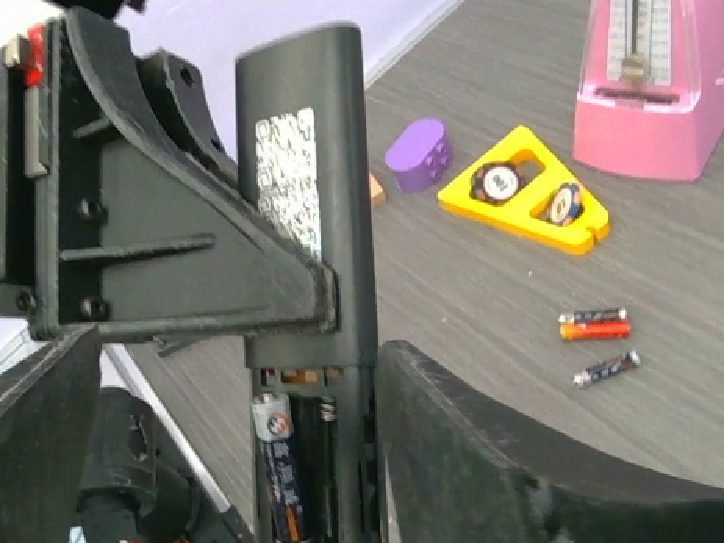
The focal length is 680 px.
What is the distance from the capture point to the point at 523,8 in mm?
724

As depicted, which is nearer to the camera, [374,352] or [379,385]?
[379,385]

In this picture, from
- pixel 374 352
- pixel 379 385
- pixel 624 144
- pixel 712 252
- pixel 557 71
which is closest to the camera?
pixel 379 385

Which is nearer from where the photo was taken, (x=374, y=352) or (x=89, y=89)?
(x=374, y=352)

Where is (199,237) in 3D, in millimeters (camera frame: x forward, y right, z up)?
(177, -44, 9)

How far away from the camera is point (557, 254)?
0.546 m

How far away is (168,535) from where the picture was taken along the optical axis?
0.477 metres

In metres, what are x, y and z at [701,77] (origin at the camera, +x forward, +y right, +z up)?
(0.501, 0.226, 0.132)

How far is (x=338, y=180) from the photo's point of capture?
172 mm

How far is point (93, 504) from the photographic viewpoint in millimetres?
393

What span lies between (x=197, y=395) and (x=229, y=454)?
0.225ft

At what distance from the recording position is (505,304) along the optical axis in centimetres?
53.5

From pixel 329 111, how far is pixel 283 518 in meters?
0.105

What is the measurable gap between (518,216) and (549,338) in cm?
10.4

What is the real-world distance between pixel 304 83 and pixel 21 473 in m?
0.121

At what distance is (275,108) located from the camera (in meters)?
0.182

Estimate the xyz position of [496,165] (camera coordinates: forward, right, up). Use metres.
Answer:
(0.583, 0.107, 0.088)

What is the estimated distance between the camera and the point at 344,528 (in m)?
0.166

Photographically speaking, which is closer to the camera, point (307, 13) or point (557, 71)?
point (557, 71)

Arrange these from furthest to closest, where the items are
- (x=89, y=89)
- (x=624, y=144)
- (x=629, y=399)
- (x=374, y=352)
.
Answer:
(x=624, y=144)
(x=629, y=399)
(x=89, y=89)
(x=374, y=352)

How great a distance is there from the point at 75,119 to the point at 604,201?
1.495 feet

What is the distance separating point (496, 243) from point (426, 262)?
58 millimetres

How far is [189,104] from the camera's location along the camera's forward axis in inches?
8.79
